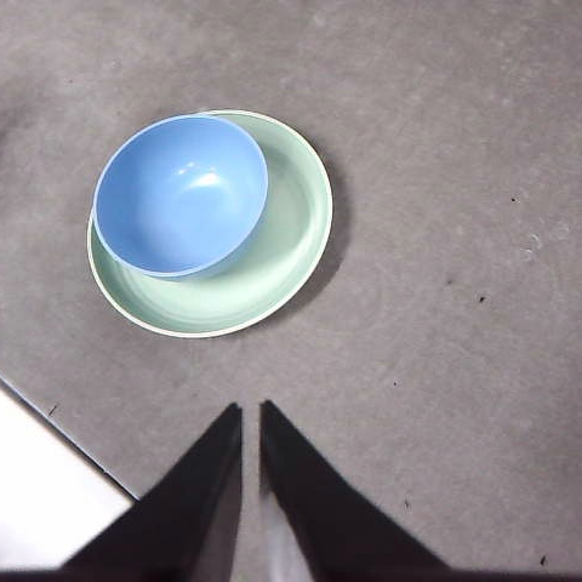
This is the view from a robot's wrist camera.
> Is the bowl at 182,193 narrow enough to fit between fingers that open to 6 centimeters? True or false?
false
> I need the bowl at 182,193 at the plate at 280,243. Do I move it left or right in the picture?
right
